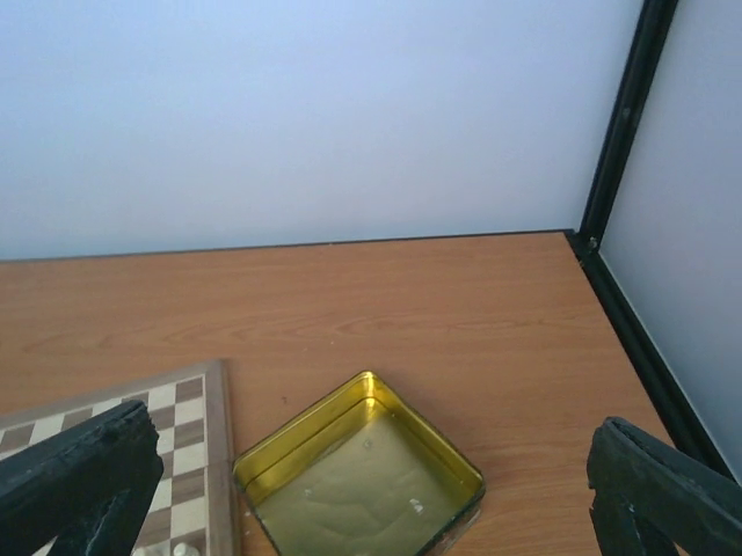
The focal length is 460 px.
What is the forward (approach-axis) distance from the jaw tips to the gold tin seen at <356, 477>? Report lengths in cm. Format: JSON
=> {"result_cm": 23.4}
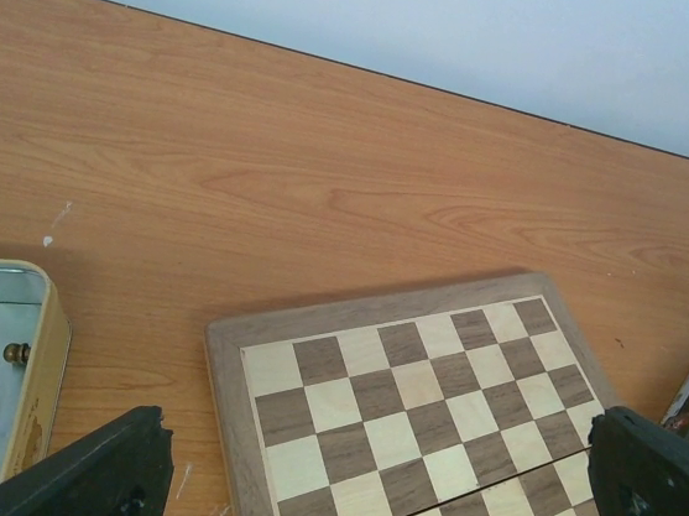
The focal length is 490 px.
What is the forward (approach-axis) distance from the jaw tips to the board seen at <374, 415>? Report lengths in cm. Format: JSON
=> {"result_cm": 16.5}
